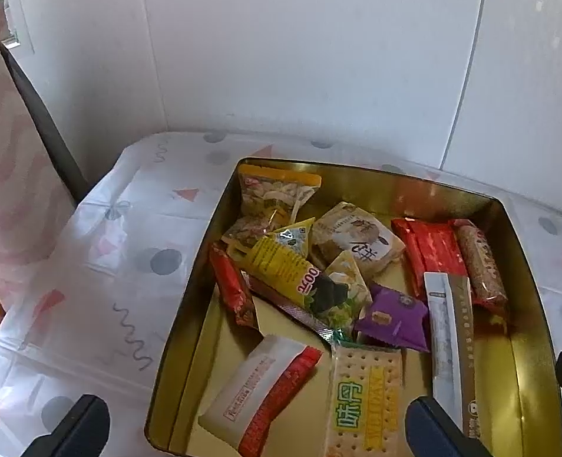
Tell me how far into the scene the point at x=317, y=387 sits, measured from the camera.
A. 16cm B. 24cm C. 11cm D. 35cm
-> B
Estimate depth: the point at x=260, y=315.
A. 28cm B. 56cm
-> A
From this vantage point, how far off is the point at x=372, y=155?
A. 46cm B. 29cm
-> A
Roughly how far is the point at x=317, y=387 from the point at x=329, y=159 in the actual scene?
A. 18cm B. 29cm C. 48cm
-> B
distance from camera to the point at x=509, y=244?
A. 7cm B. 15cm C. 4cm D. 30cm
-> D
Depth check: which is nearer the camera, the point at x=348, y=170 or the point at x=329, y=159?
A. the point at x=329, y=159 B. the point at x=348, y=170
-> B
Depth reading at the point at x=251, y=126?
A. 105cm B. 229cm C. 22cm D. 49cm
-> D
